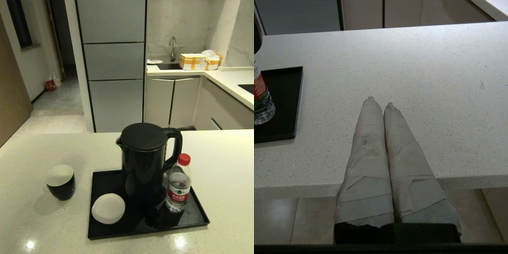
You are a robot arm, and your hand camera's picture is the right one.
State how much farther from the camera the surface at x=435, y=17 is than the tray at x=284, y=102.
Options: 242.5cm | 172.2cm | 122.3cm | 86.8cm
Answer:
122.3cm
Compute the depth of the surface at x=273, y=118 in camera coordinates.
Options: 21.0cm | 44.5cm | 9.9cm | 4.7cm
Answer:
44.5cm
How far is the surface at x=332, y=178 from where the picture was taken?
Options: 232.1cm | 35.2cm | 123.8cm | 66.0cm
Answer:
35.2cm
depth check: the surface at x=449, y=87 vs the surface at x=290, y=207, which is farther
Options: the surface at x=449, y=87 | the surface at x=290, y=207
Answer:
the surface at x=290, y=207
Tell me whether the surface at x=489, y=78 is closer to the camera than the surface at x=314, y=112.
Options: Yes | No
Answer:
No
